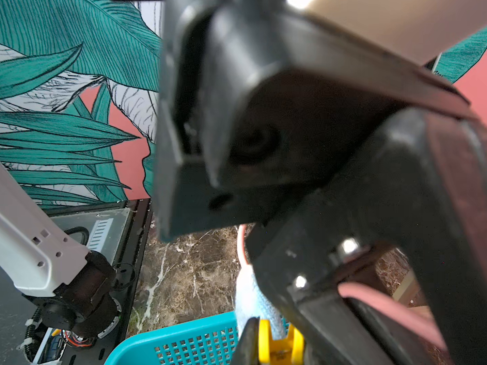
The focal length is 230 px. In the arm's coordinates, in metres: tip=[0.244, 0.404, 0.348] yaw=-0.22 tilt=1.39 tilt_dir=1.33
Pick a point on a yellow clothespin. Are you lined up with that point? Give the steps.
Yellow clothespin: at (278, 356)
Where the gripper would land if lowered vertically: (279, 328)
Error right in the picture: about -0.002 m
Error up in the picture: about -0.014 m
Picture right, in the arm's axes = (cos(yaw), sin(yaw)) = (cos(-0.22), sin(-0.22)) = (0.976, -0.218)
Picture up, in the arm's axes = (-sin(yaw), cos(yaw)) = (0.218, 0.976)
Move = error right * picture right + error up * picture up = -0.002 * (0.976, -0.218) + (-0.014) * (0.218, 0.976) = (-0.005, -0.013) m
New position = tip + move = (0.244, 0.404) + (-0.005, -0.013) = (0.239, 0.391) m
Distance to move = sqrt((-0.005)^2 + (-0.013)^2) = 0.014 m
Lined up (within 0.02 m)? 0.014 < 0.02, so yes
